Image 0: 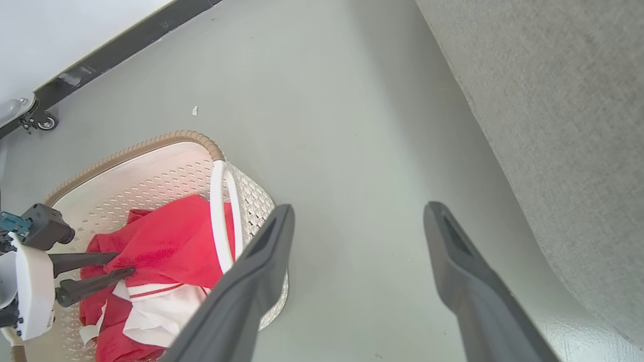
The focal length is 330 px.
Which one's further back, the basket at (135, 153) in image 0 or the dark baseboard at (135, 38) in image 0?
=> The dark baseboard is the more distant one.
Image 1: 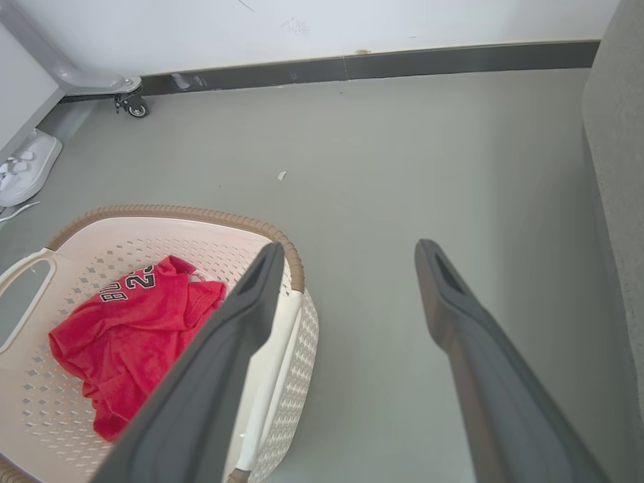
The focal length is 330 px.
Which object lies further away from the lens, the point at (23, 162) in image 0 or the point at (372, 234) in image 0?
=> The point at (23, 162) in image 0 is the farther one.
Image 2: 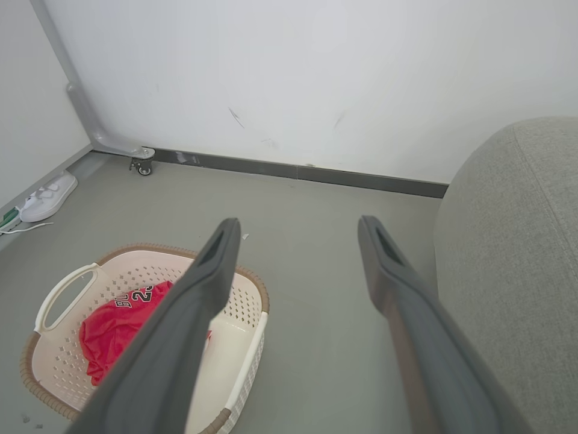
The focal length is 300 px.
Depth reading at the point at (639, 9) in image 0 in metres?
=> 0.092 m or so.
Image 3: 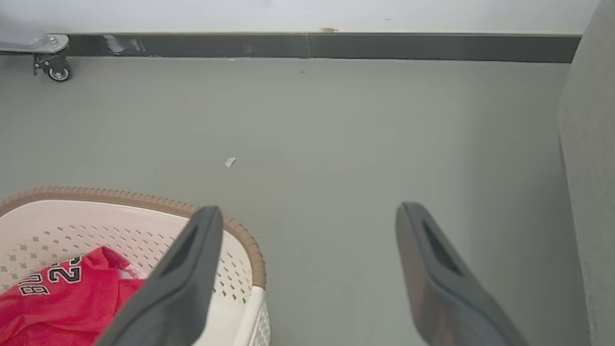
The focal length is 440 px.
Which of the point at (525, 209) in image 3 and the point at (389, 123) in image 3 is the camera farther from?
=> The point at (389, 123) in image 3, it's more distant.
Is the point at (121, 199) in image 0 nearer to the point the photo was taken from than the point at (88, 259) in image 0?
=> Nope
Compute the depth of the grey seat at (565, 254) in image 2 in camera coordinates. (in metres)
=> About 0.224 m.
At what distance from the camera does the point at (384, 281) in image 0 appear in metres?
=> It's 0.367 m away.
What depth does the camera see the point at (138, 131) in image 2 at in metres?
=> The camera is 0.828 m from the point at (138, 131) in image 2.
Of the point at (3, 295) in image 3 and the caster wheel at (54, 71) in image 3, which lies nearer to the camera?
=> The point at (3, 295) in image 3 is in front.
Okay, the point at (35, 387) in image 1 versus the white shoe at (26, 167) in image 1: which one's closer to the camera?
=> The point at (35, 387) in image 1 is closer to the camera.
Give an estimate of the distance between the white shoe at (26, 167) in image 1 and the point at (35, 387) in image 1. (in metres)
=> Estimated: 0.517 m.
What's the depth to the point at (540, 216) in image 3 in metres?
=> Roughly 0.492 m from the viewpoint.
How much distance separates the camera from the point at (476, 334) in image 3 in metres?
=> Estimated at 0.072 m.
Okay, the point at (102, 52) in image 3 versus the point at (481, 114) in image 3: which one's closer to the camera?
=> The point at (481, 114) in image 3, it seems.
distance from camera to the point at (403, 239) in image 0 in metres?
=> About 0.375 m from the camera.
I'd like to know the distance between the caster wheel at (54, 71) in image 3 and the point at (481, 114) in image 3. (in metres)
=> My estimate is 0.685 m.
